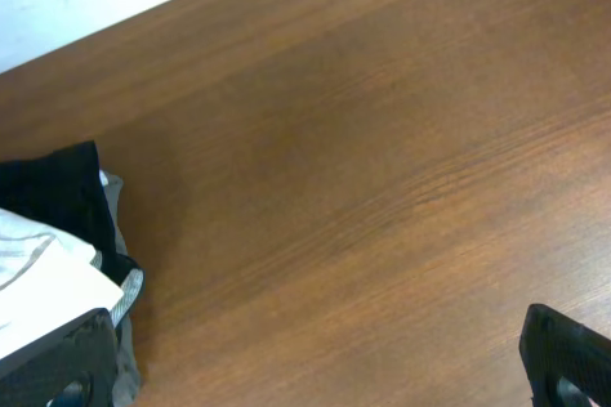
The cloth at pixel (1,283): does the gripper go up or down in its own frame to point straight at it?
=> down
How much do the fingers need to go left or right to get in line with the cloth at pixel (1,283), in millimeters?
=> left by 282
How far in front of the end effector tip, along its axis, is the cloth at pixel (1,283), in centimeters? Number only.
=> 21.6
